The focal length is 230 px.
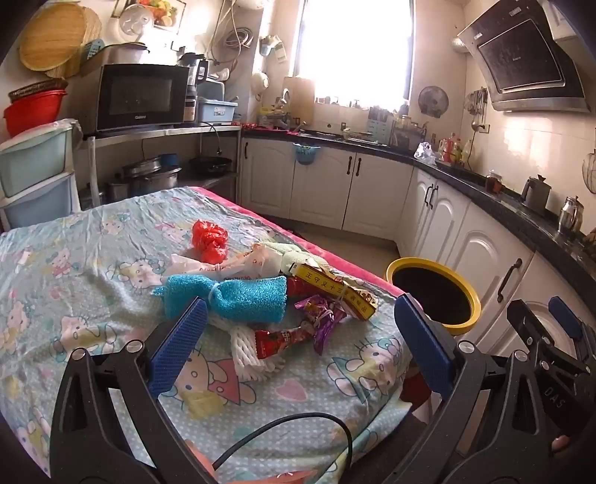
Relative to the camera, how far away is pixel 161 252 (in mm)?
382

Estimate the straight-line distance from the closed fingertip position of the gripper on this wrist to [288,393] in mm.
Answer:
143

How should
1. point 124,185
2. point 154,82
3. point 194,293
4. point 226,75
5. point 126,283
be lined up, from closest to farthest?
point 194,293 → point 126,283 → point 154,82 → point 124,185 → point 226,75

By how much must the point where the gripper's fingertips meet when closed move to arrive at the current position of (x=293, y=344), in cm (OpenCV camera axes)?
(-0.5, 9.6, 12.7)

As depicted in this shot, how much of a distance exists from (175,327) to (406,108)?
7.395 feet

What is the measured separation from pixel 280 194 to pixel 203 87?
102.0 cm

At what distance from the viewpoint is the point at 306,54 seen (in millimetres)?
1718

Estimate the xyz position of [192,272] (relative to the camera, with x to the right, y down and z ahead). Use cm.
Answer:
(-14.5, 5.0, 29.0)

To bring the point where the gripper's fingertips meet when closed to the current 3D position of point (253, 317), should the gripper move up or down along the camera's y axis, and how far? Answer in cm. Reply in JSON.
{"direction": "down", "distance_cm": 5.3}

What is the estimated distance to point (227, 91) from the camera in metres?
1.651

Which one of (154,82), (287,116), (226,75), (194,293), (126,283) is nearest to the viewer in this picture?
(194,293)

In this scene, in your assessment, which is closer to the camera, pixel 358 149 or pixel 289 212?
pixel 358 149

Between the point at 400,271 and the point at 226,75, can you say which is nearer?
the point at 400,271

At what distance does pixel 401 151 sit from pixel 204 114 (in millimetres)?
1473

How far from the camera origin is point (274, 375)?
0.214 metres

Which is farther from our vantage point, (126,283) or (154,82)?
(154,82)

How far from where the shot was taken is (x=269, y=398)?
7.42 inches

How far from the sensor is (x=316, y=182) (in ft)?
5.240

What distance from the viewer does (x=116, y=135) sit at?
1.932 ft

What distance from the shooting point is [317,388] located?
20.5 cm

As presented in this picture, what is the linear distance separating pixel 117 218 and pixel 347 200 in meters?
1.426

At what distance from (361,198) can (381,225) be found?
254 millimetres

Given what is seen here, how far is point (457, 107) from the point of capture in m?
1.480

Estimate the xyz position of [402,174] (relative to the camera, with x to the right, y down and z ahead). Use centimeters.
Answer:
(71.9, -42.7, 142.6)

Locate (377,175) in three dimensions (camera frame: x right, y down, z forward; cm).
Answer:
(54.9, -41.9, 147.5)

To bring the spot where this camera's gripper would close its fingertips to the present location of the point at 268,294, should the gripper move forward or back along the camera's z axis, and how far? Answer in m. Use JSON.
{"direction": "forward", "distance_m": 0.122}

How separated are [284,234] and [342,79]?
6.438ft
